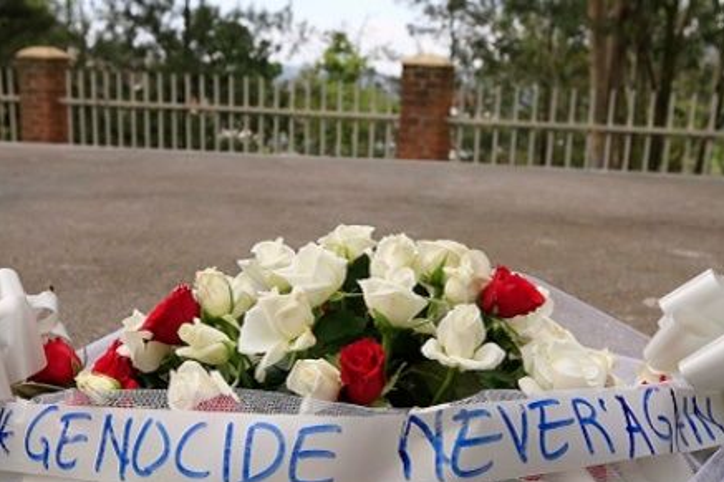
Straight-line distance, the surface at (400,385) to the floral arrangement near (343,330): 65 mm.
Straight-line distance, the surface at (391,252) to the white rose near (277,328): 118 mm.
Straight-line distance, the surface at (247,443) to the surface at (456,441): 168 mm.
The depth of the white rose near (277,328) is 1188 mm.
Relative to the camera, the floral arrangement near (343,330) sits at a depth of 1197 mm.
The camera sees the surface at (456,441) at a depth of 1163 mm.
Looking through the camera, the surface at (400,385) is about 1201 mm away.
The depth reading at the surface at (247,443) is 1162 mm.
